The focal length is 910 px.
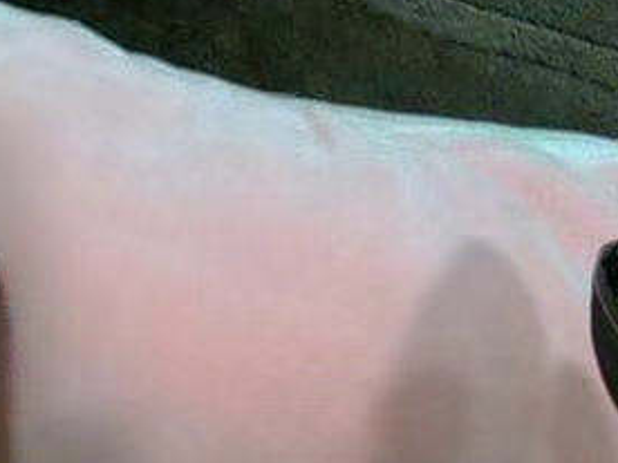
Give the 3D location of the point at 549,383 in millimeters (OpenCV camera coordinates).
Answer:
(32, 21, 129)

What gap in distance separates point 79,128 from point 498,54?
0.093 metres

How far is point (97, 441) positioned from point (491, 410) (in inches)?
2.08

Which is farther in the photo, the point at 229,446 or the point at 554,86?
the point at 554,86

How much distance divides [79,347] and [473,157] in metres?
0.069

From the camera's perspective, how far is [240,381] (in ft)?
0.370

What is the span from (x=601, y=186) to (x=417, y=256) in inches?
1.48

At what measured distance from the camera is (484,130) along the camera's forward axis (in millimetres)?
155

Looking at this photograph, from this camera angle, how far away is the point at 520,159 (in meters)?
0.148

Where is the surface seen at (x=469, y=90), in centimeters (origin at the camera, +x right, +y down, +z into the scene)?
(3.2, -2.8, 18.8)

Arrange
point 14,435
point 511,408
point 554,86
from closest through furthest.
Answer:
1. point 14,435
2. point 511,408
3. point 554,86

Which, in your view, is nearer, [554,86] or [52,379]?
[52,379]

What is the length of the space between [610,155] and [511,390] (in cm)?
4.8

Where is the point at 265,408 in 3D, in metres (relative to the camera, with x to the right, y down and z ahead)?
(-0.006, 0.022, 0.113)

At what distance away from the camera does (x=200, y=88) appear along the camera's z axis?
136 millimetres

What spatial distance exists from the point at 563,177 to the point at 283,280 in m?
0.053

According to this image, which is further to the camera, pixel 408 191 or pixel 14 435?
pixel 408 191

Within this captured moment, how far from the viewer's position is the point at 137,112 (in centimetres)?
12.5

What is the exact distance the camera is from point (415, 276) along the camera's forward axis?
12.6 cm

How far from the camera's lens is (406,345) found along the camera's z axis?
122 mm

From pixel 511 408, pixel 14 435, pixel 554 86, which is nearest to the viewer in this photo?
pixel 14 435

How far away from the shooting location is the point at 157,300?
0.113 meters

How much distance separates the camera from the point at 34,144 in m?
0.116
